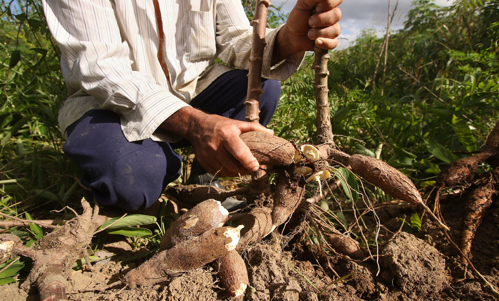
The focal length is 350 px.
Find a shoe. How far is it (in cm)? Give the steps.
Position in the image: (213, 182)
Edges: (190, 167), (241, 208)
Size in the image = √((241 − 190)² + (208 − 167)²) = 65 px
Physical size ≈ 14.0 cm
Distance = focal length × physical size / size in the image = 350 × 14.0 / 65 = 75.4 cm
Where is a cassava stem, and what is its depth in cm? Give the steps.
Position in the image: (322, 98)
Edges: (320, 48), (325, 143)
Size in the image = √((325 − 320)² + (143 − 48)²) = 95 px
Physical size ≈ 16.2 cm
Distance = focal length × physical size / size in the image = 350 × 16.2 / 95 = 59.7 cm
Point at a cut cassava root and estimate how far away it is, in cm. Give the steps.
Position in the image: (185, 256)
Edges: (124, 282), (240, 230)
Size in the image = √((240 − 124)² + (282 − 230)²) = 127 px
Physical size ≈ 17.7 cm
Distance = focal length × physical size / size in the image = 350 × 17.7 / 127 = 48.8 cm
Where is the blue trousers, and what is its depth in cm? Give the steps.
Position in the image: (150, 157)
Edges: (81, 179), (279, 83)
Size in the image = √((279 − 81)² + (179 − 83)²) = 220 px
Physical size ≈ 36.7 cm
Distance = focal length × physical size / size in the image = 350 × 36.7 / 220 = 58.4 cm
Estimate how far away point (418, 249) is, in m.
0.524
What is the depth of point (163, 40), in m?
0.663
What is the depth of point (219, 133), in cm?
50.4
